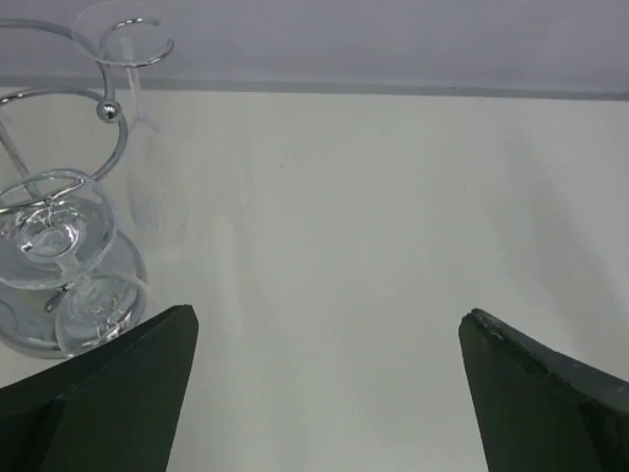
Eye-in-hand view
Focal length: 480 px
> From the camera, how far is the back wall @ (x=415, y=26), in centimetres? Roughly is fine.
65 cm
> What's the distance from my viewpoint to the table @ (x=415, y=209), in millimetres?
608 mm
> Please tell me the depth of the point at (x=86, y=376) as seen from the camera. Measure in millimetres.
90 mm
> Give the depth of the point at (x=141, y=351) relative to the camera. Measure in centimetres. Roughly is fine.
11 cm
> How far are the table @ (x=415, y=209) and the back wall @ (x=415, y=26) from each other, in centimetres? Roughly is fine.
25 cm
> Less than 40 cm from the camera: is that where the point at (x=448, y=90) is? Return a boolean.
false
